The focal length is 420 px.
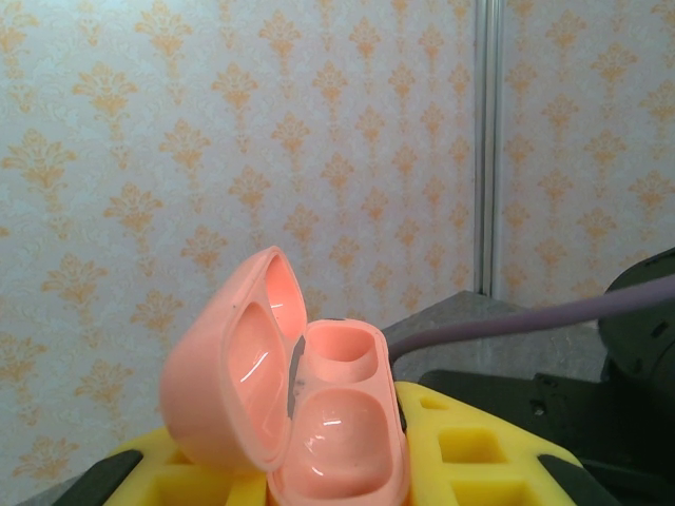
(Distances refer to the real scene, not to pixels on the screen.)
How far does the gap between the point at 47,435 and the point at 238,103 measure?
0.43m

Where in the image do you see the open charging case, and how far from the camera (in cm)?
(317,411), 7.4 cm

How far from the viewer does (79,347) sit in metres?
0.45

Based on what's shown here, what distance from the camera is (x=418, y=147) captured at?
2.314 ft

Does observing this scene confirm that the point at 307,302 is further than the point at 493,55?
No

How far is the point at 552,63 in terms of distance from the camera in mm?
677

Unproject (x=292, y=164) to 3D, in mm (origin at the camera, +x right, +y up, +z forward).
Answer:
(-54, 121, 566)

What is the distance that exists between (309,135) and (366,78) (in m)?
0.13

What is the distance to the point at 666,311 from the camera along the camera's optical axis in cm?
13.8

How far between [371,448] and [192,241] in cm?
47.2

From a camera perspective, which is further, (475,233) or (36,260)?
(475,233)

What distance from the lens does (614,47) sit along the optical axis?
23.86 inches

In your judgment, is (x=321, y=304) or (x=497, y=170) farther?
(x=497, y=170)

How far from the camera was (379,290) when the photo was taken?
0.71m

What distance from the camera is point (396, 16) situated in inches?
24.56

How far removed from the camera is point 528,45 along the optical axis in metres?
0.70

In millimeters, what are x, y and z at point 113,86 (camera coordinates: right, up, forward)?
(-225, 172, 423)

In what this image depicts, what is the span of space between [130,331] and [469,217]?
2.101ft
